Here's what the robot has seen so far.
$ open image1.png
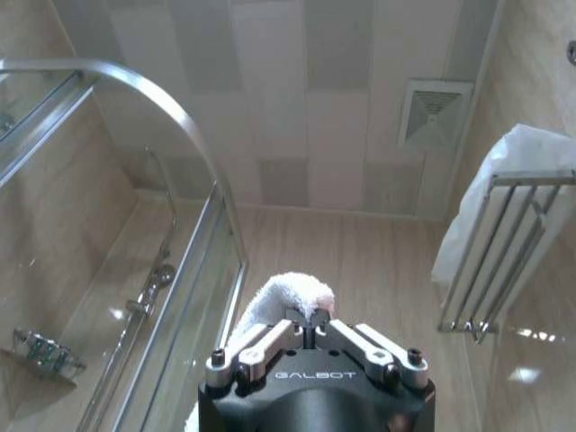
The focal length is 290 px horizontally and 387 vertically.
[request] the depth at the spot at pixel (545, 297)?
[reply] The depth is 0.83 m.
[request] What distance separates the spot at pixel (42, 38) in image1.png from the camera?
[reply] Looks like 1.42 m.
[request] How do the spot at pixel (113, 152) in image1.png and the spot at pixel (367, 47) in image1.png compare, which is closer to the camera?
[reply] The spot at pixel (367, 47) in image1.png.
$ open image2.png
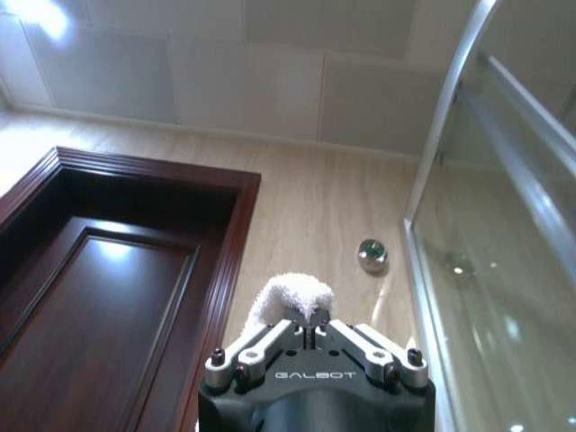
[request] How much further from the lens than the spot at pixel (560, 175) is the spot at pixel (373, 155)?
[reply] About 0.84 m further away.
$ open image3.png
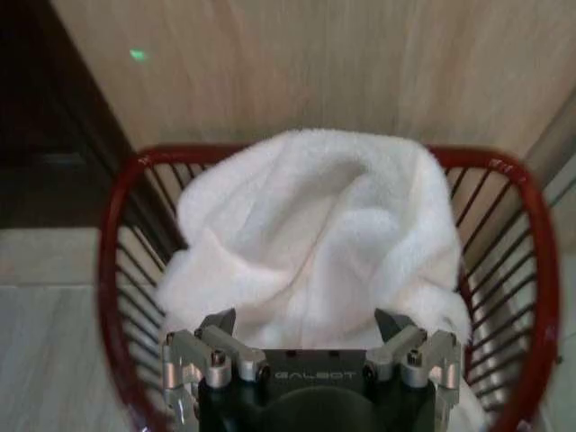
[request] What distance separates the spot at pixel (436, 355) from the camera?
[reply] Estimated at 0.14 m.
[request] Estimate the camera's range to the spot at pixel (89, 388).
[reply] Close to 0.61 m.
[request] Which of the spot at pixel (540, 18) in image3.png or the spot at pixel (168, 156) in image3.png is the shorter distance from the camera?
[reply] Closer: the spot at pixel (540, 18) in image3.png
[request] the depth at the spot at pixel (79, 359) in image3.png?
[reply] Its depth is about 0.63 m.
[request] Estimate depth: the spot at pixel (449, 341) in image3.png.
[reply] Maybe 0.15 m.
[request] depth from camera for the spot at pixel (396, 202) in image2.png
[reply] About 1.10 m.
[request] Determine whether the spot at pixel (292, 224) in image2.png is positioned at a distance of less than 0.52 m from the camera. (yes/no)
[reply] No
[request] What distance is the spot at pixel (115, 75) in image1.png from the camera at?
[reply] I'd say 1.15 m.
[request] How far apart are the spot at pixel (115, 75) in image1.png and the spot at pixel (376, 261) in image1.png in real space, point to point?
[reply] It's about 1.38 m.
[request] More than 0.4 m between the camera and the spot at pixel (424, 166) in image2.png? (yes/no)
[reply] Yes
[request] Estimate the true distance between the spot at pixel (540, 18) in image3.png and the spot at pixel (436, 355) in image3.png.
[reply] Approximately 0.24 m.
